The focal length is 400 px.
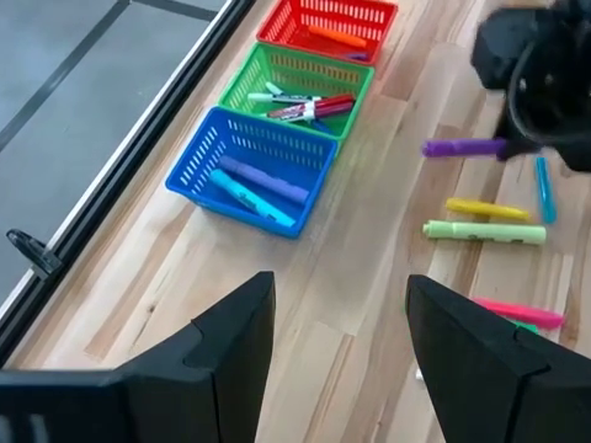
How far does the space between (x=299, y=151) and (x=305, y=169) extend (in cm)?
2.3

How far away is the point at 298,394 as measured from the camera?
370mm

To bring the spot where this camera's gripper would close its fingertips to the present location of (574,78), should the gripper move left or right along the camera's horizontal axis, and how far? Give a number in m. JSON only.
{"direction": "right", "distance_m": 0.194}

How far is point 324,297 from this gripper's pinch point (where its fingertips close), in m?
0.304

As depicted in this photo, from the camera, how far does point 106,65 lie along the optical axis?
180.2 cm

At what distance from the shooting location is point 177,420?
0.045 m

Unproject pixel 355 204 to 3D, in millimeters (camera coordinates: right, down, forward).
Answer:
(68, -19, 448)

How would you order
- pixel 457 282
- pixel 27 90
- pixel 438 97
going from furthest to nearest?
pixel 27 90, pixel 438 97, pixel 457 282

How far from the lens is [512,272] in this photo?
1.298 ft

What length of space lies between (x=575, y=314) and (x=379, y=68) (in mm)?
372

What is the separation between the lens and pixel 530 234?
1.292 feet

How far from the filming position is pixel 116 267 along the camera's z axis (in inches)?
17.54

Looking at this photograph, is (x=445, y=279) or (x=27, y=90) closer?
(x=445, y=279)

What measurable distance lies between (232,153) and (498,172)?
0.313 metres

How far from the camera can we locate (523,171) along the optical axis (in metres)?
0.443

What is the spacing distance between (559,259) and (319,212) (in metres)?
0.255

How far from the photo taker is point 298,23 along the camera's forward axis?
0.566 metres

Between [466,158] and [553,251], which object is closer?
[553,251]

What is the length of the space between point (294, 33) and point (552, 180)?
38.7 centimetres

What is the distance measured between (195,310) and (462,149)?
1.049 ft

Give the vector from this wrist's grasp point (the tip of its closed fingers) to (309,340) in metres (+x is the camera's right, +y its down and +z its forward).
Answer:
(0.000, 0.096, 0.281)

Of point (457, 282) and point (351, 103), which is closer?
point (457, 282)

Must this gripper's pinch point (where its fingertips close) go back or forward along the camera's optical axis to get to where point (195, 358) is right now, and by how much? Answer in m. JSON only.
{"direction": "back", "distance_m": 0.047}

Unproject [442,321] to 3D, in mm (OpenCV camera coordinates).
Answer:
(31, 21, 83)

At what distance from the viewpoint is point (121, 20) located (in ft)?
6.327

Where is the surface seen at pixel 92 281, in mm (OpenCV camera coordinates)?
(-221, 65, 442)

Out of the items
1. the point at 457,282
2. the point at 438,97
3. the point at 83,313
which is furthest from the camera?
the point at 438,97
